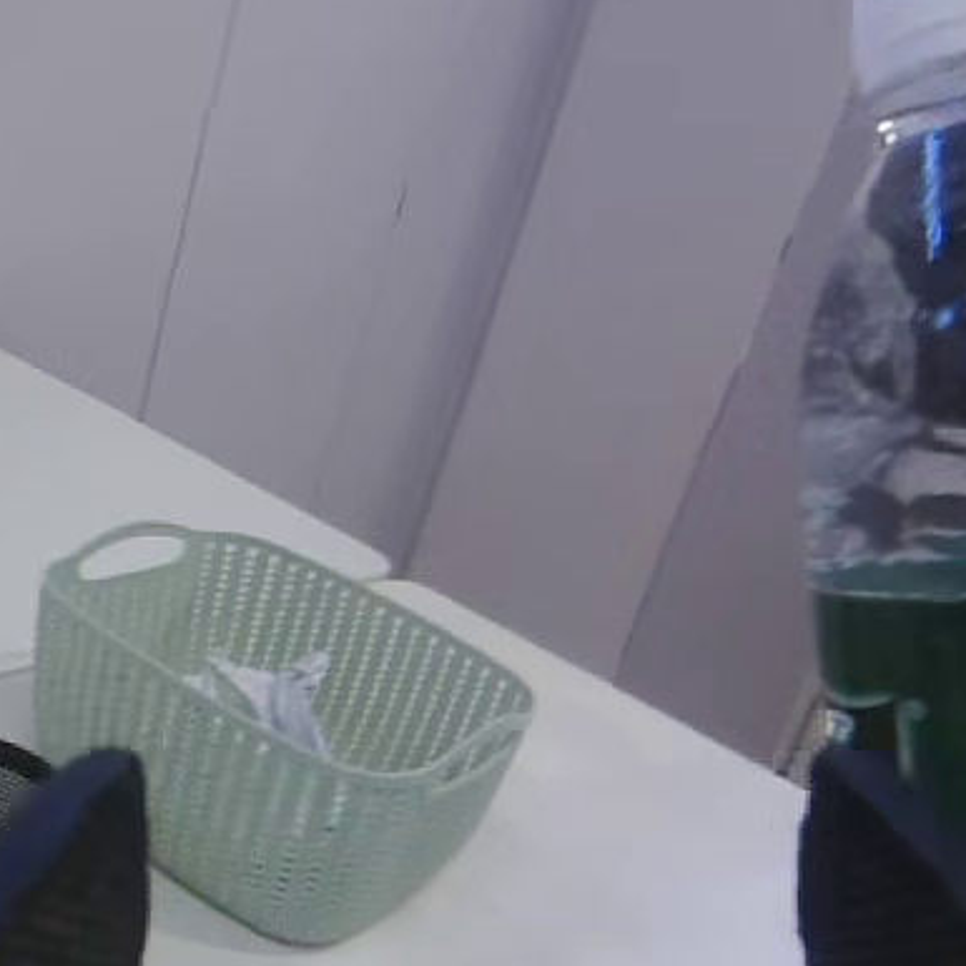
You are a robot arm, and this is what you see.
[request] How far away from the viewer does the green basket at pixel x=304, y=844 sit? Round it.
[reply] About 47 cm.
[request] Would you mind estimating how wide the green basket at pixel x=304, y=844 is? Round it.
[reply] About 21 cm.
